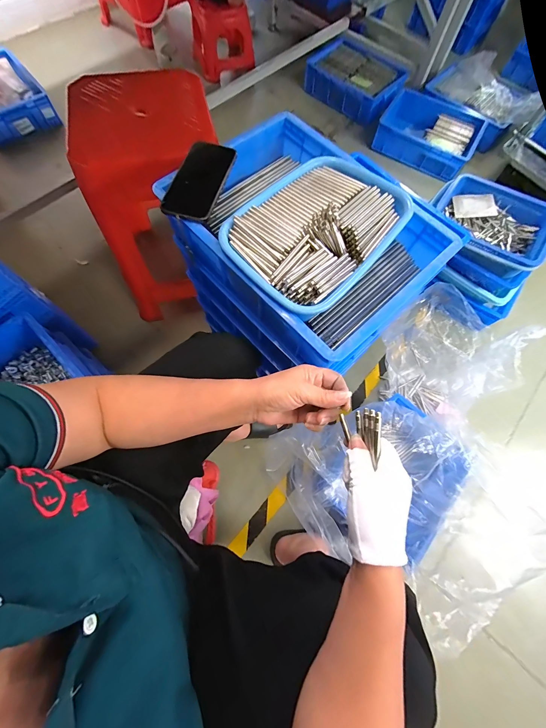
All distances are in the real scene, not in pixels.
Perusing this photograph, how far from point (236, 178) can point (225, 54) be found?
55.50 inches

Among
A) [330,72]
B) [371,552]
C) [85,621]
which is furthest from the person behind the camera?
[330,72]

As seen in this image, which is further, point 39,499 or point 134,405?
point 134,405

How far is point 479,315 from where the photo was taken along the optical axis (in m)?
0.890

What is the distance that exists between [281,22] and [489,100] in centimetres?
119.7

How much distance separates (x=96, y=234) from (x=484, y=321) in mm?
1382

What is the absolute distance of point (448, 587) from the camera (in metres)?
0.521

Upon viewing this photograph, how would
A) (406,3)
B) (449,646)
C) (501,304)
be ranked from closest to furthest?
(449,646) → (501,304) → (406,3)

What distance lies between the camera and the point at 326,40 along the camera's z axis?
1.318 m

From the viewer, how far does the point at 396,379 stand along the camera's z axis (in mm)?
841

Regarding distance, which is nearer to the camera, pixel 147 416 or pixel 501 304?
pixel 147 416

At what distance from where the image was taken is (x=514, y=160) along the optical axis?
1.062 m

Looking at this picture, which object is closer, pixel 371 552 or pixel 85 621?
pixel 85 621

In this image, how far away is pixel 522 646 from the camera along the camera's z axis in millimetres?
715

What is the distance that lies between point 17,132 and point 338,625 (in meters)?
1.710

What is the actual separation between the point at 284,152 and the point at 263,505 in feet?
2.743

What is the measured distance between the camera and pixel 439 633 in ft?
1.708

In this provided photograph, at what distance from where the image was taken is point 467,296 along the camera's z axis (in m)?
0.864

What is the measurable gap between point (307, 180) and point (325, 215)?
103 mm

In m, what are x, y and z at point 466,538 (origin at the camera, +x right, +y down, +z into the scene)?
(0.499, 0.450, 0.708)

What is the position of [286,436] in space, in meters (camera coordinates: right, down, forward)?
(0.037, 0.199, 0.759)

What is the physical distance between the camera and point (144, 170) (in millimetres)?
521

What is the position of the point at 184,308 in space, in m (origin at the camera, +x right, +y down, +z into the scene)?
(-0.289, -0.180, 0.898)
